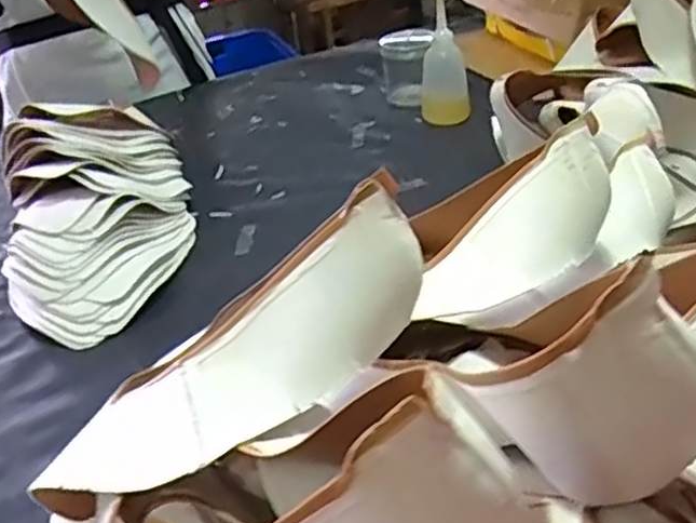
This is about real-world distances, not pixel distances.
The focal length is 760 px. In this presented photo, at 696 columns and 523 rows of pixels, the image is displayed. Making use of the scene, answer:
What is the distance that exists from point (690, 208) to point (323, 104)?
0.512m

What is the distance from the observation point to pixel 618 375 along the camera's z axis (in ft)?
0.839

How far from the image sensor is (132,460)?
1.205 feet

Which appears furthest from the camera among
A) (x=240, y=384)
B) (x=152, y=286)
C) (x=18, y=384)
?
(x=152, y=286)

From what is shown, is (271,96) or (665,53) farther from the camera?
(271,96)

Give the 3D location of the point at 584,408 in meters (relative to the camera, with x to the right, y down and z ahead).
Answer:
(0.084, 0.052, 0.265)

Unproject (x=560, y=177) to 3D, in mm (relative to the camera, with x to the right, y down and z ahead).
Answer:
(126, -50, 443)

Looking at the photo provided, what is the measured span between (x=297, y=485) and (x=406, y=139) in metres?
0.674

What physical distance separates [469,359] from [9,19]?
901 mm

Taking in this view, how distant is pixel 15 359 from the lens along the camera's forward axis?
0.702m

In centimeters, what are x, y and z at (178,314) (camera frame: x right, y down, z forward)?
(-16.1, 5.1, 73.0)

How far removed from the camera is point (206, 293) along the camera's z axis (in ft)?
2.466

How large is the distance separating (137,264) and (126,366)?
0.115 m

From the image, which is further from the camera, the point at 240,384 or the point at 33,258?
the point at 33,258

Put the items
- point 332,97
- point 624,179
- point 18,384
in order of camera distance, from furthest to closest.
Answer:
point 332,97 > point 18,384 > point 624,179

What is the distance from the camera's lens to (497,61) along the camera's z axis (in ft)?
3.596

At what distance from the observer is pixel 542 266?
441 mm

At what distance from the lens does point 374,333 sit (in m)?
0.374

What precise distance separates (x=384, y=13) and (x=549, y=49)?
149.3 cm

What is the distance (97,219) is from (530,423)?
539 mm

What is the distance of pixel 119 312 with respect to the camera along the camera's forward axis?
712mm

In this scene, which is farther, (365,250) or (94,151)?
(94,151)

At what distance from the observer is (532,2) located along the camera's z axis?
3.160 ft
